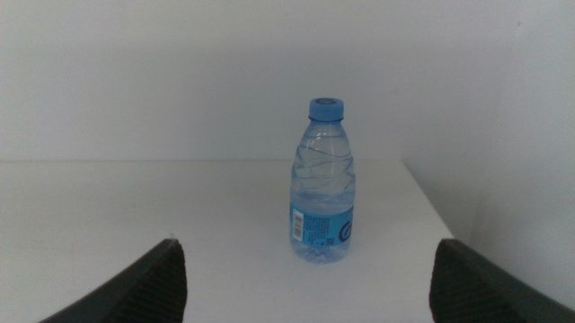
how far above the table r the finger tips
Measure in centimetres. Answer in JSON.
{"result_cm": 20.0}

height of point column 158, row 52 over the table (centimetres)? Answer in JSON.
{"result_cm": 16.7}

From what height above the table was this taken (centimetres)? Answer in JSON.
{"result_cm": 27.8}

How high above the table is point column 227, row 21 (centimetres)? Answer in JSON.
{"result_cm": 21.2}

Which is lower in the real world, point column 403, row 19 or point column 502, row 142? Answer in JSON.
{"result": "point column 502, row 142"}

